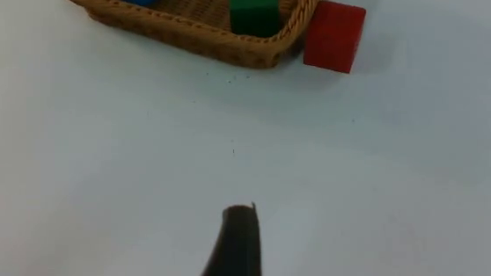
What does the red cube at pixel (335, 25) measure across, in millimeters? Answer in a sentence.
Answer:
From the image, the width of the red cube at pixel (335, 25) is estimated at 50 mm.
